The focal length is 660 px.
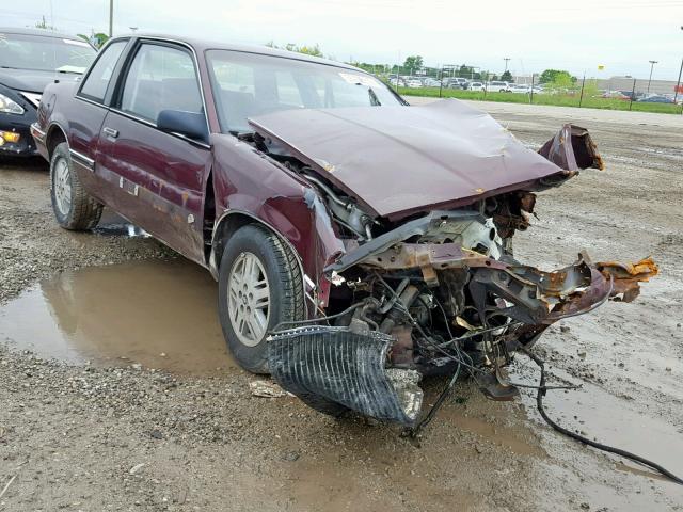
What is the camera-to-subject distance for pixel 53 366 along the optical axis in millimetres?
3619

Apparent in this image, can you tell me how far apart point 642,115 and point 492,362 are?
32034 millimetres

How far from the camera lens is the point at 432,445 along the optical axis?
3137 mm

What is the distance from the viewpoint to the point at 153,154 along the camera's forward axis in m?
4.36

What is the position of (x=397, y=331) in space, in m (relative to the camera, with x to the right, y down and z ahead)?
(0.25, 0.33, 2.89)

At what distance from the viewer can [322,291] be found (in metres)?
2.98

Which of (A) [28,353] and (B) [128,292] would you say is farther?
(B) [128,292]

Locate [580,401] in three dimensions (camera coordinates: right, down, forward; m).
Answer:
(1.34, 0.82, 3.69)

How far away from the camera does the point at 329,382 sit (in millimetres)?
2709

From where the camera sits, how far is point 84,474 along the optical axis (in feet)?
8.83

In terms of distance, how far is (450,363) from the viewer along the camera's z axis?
318 centimetres

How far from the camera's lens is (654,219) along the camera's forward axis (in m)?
7.99

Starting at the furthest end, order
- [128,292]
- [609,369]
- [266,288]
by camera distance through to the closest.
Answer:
[128,292] > [609,369] > [266,288]

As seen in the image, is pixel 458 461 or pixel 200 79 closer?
pixel 458 461

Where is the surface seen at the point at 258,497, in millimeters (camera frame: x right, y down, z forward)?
(-335, 979, 2654)

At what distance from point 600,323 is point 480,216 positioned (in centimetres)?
197

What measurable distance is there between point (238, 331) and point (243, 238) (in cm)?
55

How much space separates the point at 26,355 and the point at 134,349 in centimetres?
59

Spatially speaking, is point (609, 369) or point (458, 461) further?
point (609, 369)

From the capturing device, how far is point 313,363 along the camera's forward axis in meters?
2.75

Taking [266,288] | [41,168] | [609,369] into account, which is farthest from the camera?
[41,168]

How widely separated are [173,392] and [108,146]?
2.33 meters

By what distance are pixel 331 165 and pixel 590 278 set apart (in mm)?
1278
